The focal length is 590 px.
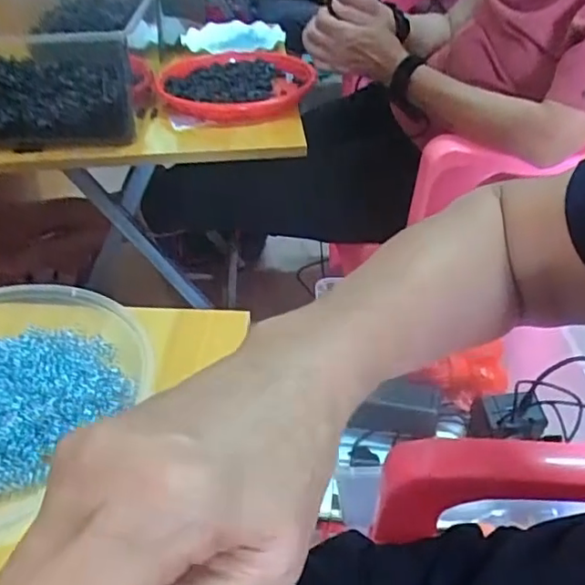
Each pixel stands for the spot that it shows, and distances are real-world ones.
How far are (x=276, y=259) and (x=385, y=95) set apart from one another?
0.46 meters

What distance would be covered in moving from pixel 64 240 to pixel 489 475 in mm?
1023

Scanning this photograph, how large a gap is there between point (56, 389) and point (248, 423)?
22.9cm

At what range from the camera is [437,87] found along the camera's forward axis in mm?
730

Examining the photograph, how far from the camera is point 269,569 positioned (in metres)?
0.16

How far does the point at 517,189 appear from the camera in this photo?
0.35 m

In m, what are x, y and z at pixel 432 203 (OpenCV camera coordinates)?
(0.185, -0.117, 0.779)

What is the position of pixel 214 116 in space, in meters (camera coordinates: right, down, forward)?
(-0.108, -0.245, 0.817)

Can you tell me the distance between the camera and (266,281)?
137.6 centimetres

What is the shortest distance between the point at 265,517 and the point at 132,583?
0.123ft

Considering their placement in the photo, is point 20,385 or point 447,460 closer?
point 20,385

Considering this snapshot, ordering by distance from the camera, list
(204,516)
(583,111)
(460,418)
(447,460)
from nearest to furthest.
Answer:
1. (204,516)
2. (447,460)
3. (583,111)
4. (460,418)

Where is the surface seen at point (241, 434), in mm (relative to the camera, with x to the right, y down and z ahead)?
(-15, 41, 171)

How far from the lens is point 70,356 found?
1.267ft

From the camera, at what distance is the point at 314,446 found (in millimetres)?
184

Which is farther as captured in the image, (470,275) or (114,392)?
(114,392)

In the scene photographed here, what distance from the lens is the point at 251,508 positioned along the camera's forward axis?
156 mm

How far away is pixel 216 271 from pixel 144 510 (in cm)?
123.8

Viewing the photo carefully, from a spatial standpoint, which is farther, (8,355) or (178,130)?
(178,130)

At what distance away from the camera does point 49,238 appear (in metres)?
1.18

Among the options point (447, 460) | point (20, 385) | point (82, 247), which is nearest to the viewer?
point (20, 385)

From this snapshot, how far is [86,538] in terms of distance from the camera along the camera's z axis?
5.47 inches

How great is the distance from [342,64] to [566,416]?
518 millimetres
